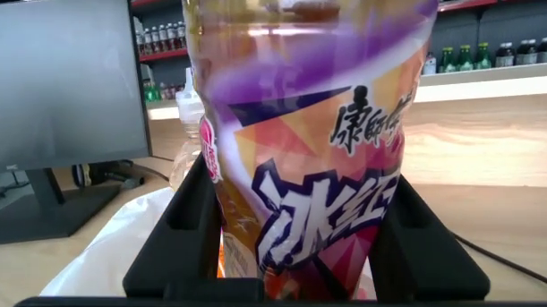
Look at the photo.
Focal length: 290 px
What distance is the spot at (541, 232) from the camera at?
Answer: 0.344 metres
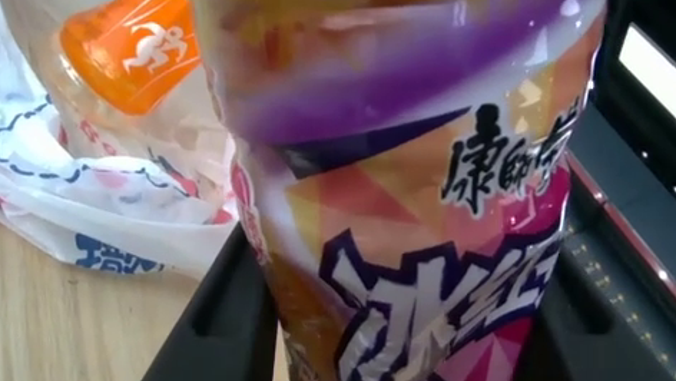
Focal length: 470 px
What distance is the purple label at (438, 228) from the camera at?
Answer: 0.068 metres
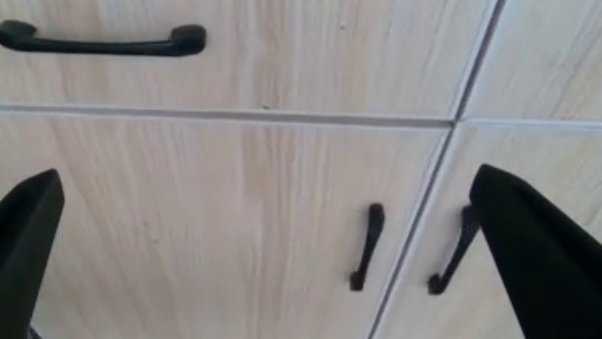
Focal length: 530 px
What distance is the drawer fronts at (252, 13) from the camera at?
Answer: 0.313 metres
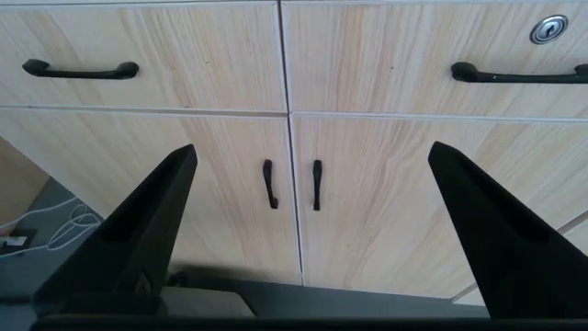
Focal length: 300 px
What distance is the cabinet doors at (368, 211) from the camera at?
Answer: 0.553 metres
